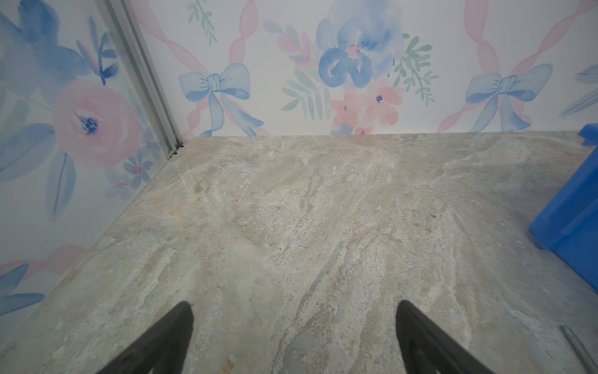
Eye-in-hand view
the spot at (391, 200) rearward offset from the spot at (237, 350)	11.5 cm
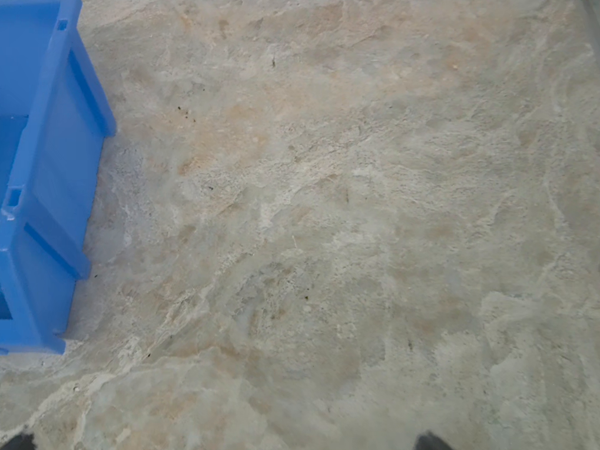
the spot at (312, 176) rearward offset from the spot at (168, 261)	4.7 cm
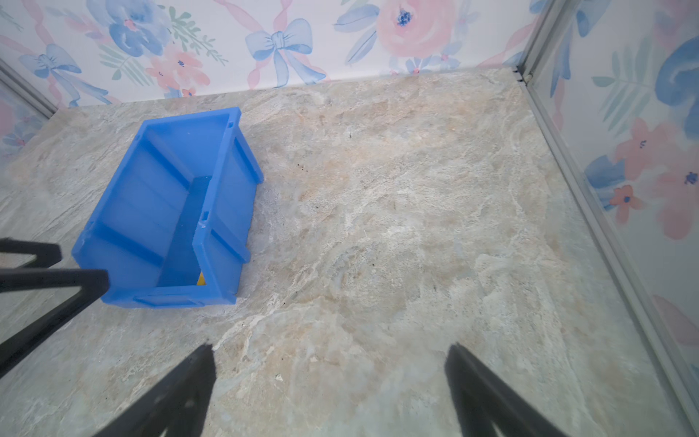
the spot at (252, 221) rearward offset from the spot at (496, 250)	7.0 cm
